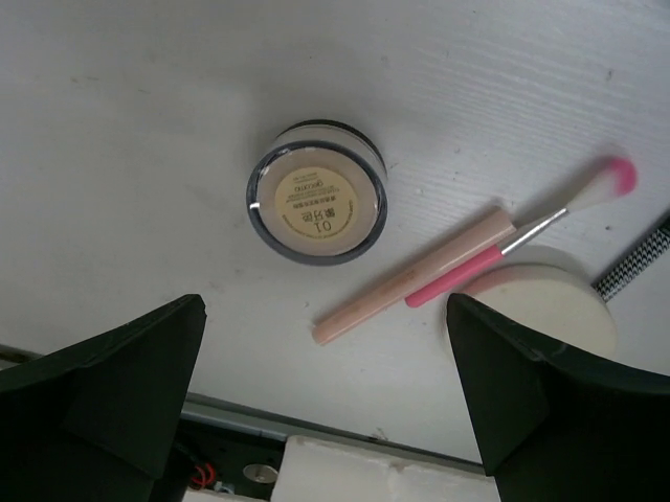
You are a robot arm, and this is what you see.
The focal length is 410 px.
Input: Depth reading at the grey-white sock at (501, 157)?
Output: I'd need a view that shows the grey-white sock, and this one doesn't.
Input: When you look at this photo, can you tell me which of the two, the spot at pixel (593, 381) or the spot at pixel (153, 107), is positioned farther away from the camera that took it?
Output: the spot at pixel (153, 107)
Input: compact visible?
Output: yes
